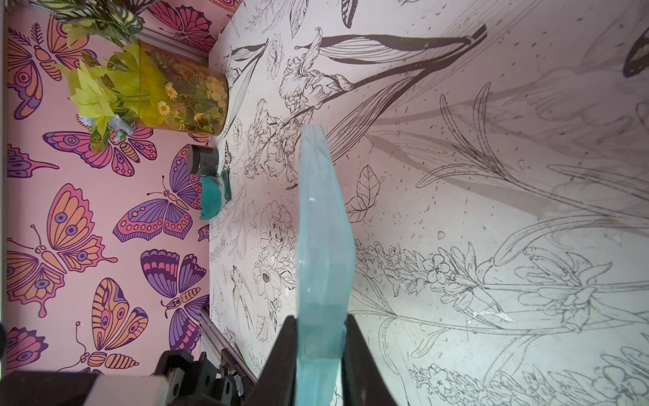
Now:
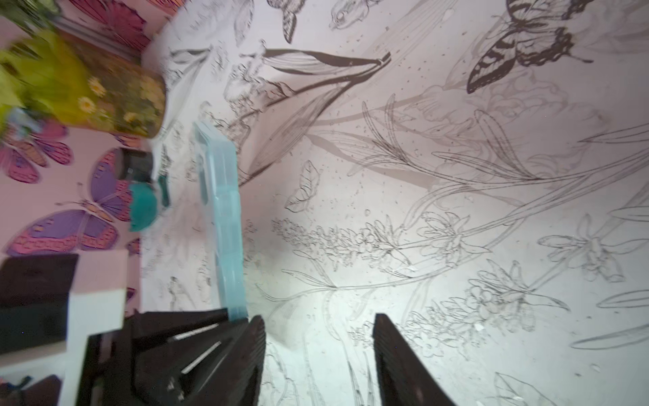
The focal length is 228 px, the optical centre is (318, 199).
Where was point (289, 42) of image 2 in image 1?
[348, 26]
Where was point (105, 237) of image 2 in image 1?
[182, 223]
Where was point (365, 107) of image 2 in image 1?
[444, 101]
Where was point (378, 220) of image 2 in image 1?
[455, 247]
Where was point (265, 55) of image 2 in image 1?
[321, 44]
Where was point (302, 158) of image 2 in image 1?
[360, 162]
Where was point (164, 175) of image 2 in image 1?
[227, 170]
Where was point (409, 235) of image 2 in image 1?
[502, 273]
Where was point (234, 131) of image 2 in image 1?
[288, 130]
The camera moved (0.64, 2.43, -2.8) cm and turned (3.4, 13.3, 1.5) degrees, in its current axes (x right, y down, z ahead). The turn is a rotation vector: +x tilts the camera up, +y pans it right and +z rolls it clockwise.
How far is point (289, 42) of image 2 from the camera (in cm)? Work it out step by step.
Same point in image 1: (348, 26)
Lens distortion: small, but non-square pixels can throw off triangulation
Estimated depth: about 29.9 cm
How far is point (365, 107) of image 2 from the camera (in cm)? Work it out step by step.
Same point in image 1: (444, 101)
Lens distortion: small, but non-square pixels can throw off triangulation
Estimated depth: about 23.5 cm
